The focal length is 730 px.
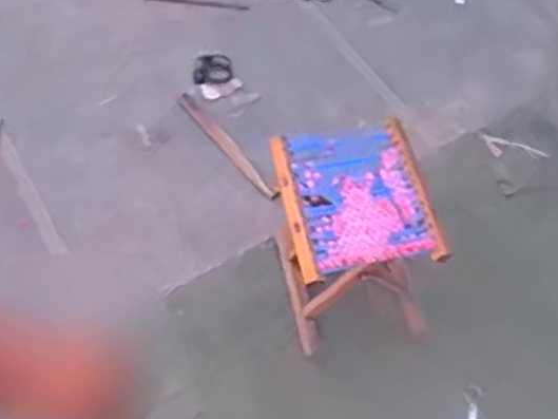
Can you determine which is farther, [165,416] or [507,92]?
[507,92]

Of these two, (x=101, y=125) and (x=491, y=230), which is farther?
(x=101, y=125)

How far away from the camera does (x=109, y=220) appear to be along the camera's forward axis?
1560mm

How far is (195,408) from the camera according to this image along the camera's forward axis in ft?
4.348

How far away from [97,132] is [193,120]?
214mm

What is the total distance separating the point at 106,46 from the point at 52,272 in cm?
63.7

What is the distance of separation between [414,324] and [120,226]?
0.636m

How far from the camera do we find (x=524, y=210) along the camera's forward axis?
1500mm

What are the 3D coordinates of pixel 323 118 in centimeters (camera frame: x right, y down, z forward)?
(10.3, -20.9, 169.6)

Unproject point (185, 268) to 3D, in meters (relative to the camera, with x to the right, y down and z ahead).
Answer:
(-0.185, 0.118, 1.481)

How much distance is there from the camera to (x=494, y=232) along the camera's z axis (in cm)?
145.1

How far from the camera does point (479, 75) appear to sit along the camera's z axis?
174.6 centimetres

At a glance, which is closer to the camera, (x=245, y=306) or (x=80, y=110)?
(x=245, y=306)

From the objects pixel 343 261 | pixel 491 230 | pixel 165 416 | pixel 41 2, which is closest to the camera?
pixel 343 261

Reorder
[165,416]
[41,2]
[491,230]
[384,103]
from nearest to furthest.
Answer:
[165,416] < [491,230] < [384,103] < [41,2]

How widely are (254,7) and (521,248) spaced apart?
3.057 feet

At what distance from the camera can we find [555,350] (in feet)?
4.287

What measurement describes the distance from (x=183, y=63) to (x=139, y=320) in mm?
682

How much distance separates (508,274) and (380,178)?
14.01 inches

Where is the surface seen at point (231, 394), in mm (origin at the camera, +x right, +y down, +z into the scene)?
(-86, 336, 1334)

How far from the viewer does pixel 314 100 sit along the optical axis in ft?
5.655

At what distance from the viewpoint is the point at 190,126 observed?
1.716 m

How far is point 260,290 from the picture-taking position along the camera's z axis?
4.699ft
